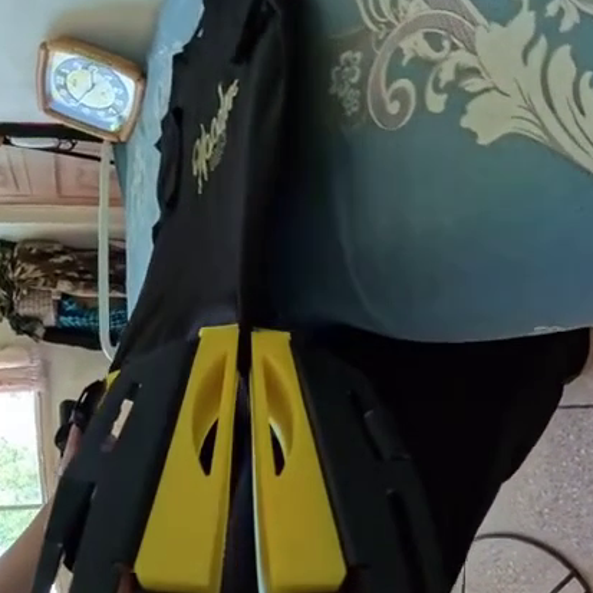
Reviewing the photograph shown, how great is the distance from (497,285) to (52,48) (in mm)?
1658

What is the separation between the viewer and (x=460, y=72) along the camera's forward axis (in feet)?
0.779

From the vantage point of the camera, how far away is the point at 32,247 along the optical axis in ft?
9.133

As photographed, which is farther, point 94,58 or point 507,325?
point 94,58

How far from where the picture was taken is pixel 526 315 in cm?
25.5

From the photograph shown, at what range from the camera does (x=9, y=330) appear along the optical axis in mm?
3357

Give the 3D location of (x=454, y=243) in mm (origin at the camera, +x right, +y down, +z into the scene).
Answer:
(106, -37, 263)

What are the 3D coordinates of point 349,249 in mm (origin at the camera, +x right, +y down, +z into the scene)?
(46, -41, 346)

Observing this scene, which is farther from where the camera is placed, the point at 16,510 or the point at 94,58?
the point at 16,510

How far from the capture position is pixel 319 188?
38.3 cm

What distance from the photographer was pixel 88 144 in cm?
188.3

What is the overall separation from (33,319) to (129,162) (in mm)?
2073

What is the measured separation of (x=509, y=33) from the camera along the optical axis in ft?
0.660

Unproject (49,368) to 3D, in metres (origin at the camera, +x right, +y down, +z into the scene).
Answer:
(-2.458, 0.676, 3.483)

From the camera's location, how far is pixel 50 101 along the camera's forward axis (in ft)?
4.785

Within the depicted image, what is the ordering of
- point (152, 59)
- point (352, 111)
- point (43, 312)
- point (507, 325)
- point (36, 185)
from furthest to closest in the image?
point (43, 312) > point (36, 185) > point (152, 59) > point (352, 111) > point (507, 325)

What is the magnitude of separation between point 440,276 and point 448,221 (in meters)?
0.042

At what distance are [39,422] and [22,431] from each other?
0.991ft

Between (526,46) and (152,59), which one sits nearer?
(526,46)

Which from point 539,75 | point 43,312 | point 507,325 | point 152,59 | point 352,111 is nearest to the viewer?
point 539,75

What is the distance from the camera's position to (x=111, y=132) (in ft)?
5.346

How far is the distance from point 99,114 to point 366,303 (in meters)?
1.708

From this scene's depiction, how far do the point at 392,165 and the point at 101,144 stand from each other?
207.4 centimetres
